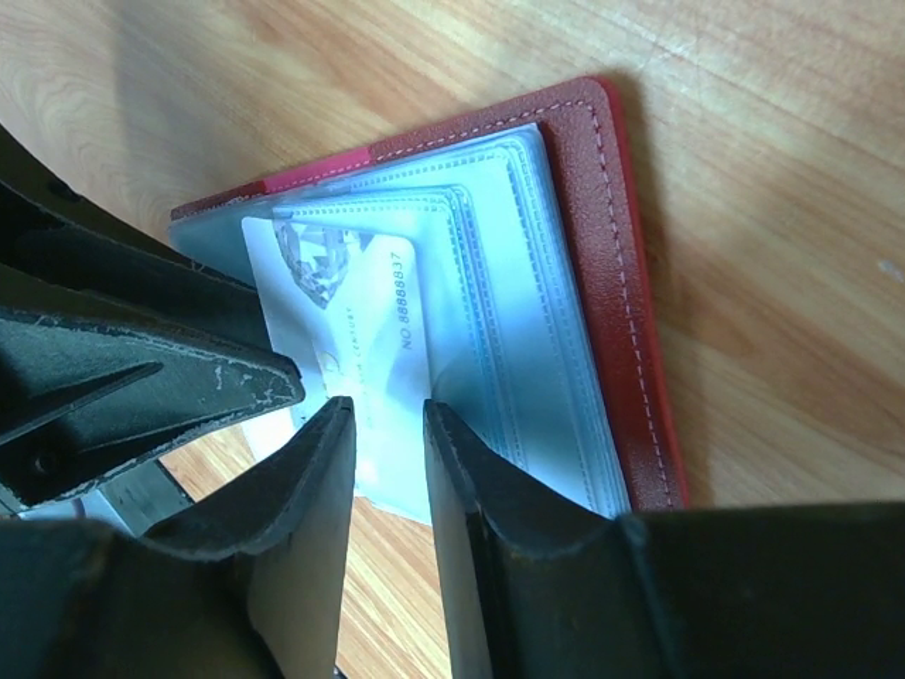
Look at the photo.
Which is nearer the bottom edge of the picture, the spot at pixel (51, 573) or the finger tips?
the spot at pixel (51, 573)

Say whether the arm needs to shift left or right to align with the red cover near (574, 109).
right

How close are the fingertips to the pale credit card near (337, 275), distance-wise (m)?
approximately 0.034 metres

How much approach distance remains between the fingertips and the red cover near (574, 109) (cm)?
approximately 1.3 centimetres

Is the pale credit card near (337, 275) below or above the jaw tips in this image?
above

